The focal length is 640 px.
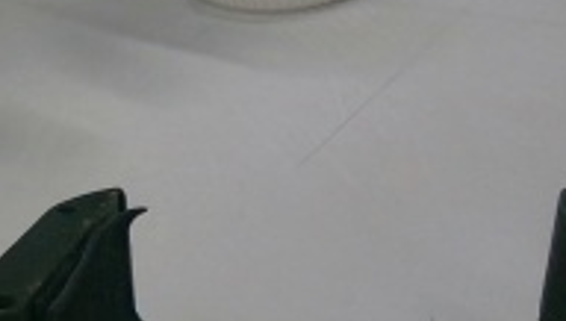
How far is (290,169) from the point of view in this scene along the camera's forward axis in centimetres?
23.8

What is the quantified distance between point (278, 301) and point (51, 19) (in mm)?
290

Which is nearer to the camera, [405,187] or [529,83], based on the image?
[405,187]

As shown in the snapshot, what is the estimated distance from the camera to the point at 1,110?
0.317 meters

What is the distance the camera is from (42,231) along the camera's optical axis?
85mm

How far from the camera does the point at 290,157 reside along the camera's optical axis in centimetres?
24.4

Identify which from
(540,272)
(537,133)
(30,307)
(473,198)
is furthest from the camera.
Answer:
(537,133)

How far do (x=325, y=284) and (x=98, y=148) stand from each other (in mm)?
130

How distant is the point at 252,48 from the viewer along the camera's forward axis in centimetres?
32.3

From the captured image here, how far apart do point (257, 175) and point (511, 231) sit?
0.092m

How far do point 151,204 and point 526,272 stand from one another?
0.131 m

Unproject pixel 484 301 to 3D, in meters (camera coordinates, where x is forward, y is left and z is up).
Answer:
(0.174, -0.056, -0.039)

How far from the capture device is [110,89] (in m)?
0.314

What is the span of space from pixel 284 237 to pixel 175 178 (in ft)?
0.194

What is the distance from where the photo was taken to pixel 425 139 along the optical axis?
238 millimetres

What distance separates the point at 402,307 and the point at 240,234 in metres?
0.062

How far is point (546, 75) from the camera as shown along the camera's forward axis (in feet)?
0.846

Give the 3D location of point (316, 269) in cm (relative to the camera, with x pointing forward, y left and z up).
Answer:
(19.5, -1.0, -3.4)

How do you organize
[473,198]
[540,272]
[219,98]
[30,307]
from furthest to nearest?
[219,98] → [473,198] → [540,272] → [30,307]

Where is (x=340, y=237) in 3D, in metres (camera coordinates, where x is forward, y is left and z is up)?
(0.204, -0.018, -0.025)

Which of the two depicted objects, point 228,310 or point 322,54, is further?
point 322,54

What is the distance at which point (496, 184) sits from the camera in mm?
211

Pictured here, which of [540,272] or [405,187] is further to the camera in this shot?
[405,187]
